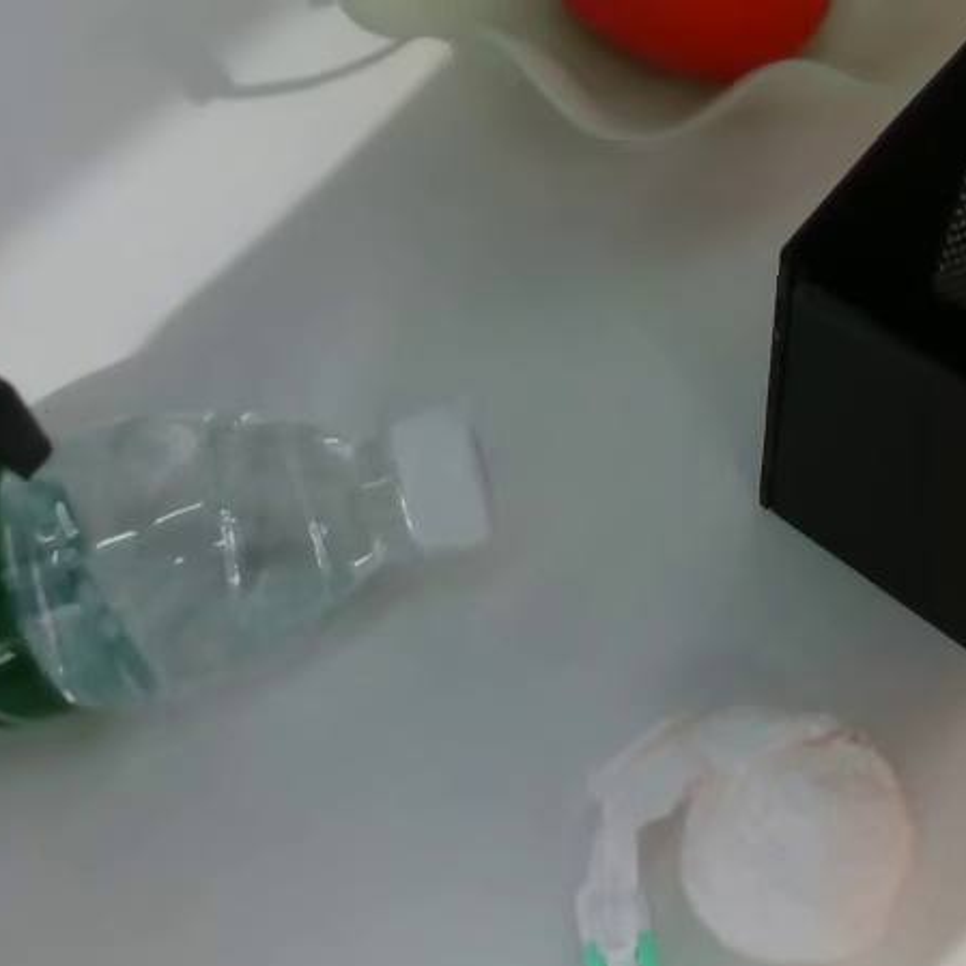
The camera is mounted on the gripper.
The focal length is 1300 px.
true length of the bottle cap seen at (435,452)	3.1 centimetres
the bottle cap seen at (435,452) grip opening	1.8 centimetres
the bottle cap seen at (435,452) camera depth	29.2 centimetres
